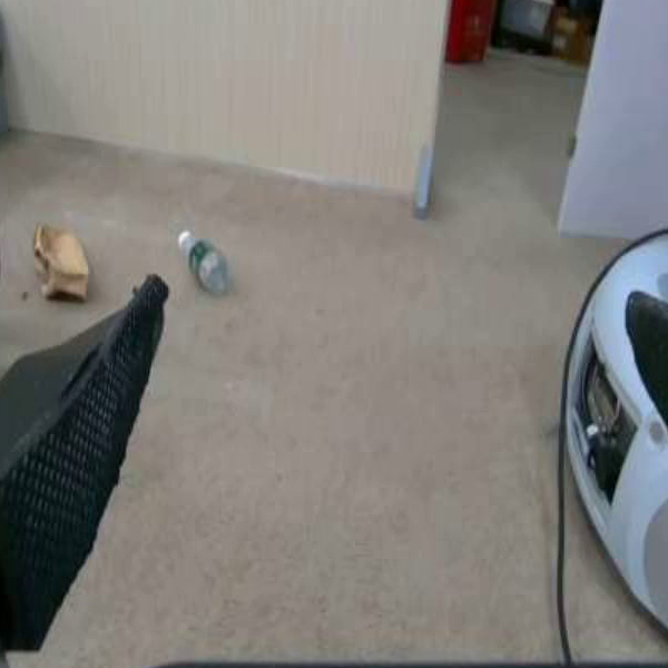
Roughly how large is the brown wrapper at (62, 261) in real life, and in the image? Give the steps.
Actual span ≈ 12.9 cm
Endpoints: (62, 229), (62, 298)
Span in the image = 298 − 229 = 69 px
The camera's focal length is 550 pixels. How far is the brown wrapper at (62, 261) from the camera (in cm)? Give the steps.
Depth = focal length × actual span / span in the image = 550 × 12.9 / 69 = 102.8 cm
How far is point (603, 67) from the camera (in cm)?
134.2
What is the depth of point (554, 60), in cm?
399.6
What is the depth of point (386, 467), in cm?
76.0
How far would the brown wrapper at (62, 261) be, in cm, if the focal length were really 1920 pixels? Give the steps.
Depth = focal length × actual span / span in the image = 1920 × 12.9 / 69 = 359.0 cm
